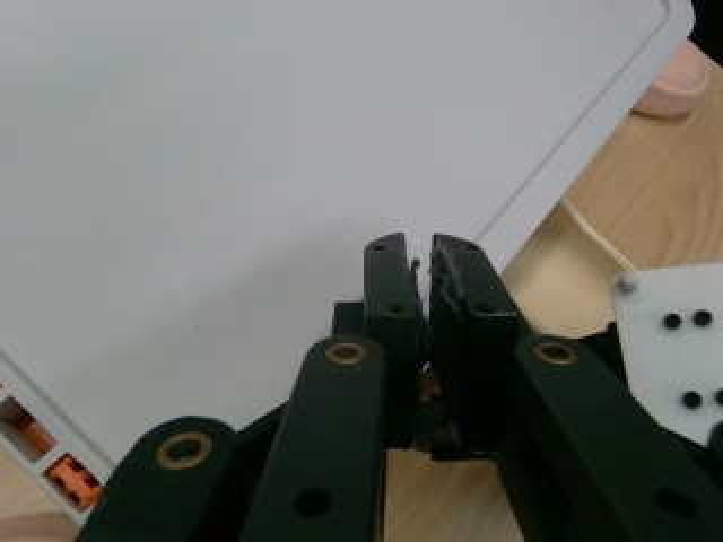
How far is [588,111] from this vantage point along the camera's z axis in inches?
5.63

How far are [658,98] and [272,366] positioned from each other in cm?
44.1

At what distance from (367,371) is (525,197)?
7.9 centimetres

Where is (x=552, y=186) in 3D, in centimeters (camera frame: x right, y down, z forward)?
(5.1, -2.3, 13.0)

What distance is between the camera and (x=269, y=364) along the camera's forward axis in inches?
4.12

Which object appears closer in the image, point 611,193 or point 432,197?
point 432,197

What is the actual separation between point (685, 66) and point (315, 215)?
1.548ft

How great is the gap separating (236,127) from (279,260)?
3.8cm

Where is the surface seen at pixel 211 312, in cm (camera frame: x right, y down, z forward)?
(-3.2, 0.9, 10.7)

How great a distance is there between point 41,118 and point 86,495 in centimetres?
8.5

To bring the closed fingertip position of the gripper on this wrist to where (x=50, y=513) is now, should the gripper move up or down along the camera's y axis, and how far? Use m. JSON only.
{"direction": "down", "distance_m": 0.104}

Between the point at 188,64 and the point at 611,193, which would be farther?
the point at 611,193

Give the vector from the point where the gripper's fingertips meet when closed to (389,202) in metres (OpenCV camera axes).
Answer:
(-0.005, -0.024, 0.002)

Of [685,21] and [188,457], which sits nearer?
[188,457]

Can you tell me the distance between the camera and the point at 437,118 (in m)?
0.136

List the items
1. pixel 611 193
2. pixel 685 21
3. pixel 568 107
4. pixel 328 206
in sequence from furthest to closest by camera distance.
pixel 611 193 > pixel 685 21 > pixel 568 107 > pixel 328 206

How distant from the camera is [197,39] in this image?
0.432 feet

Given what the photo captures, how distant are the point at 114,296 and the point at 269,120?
0.189 feet

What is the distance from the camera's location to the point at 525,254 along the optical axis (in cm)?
32.8

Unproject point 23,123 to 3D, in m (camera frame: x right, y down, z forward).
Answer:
(-0.078, -0.034, 0.114)

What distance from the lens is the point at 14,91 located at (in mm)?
116

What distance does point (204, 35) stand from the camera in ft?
0.435

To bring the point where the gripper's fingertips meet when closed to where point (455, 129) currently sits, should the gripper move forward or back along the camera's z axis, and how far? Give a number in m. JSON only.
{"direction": "forward", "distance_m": 0.022}

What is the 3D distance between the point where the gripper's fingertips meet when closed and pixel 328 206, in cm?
3.2

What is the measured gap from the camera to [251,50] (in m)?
0.134

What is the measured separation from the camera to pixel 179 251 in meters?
0.110

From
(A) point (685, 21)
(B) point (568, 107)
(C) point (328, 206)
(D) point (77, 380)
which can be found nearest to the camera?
(D) point (77, 380)
